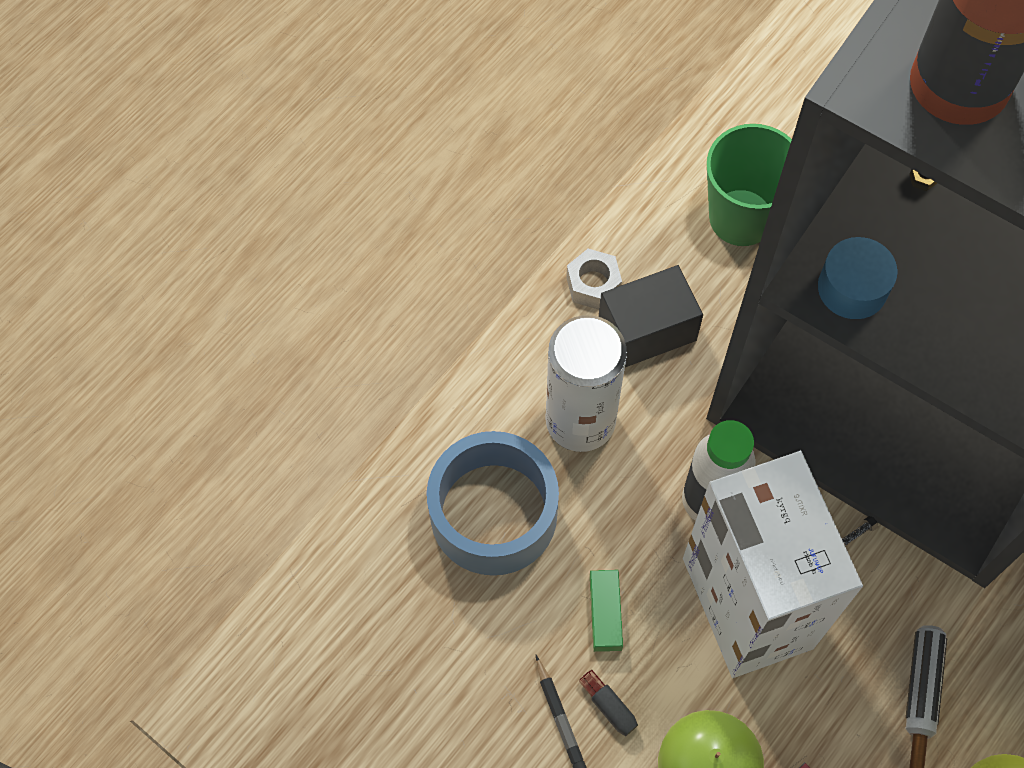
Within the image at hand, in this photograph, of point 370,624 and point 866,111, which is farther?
point 370,624

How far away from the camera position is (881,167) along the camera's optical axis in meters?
0.966

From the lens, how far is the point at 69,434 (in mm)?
2009

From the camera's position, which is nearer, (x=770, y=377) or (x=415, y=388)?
(x=770, y=377)

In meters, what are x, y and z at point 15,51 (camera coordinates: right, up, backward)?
(-0.745, 0.499, -2.250)

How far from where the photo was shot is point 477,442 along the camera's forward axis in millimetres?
1078

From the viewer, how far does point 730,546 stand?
937 mm

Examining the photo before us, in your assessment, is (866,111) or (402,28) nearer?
(866,111)

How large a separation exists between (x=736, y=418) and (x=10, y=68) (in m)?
1.525

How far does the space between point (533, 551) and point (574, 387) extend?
133 millimetres

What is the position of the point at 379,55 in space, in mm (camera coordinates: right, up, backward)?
(-198, 491, -2243)

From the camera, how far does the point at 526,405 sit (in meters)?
1.141

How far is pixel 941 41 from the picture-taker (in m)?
0.695

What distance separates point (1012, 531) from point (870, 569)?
0.109 m

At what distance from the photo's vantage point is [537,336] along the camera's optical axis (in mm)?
1163

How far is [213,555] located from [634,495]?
0.967 m

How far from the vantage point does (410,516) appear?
3.631 ft

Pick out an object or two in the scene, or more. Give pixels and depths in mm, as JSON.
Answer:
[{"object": "block", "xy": [606, 610], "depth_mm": 1062}, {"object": "bottle", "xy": [717, 461], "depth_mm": 1003}]
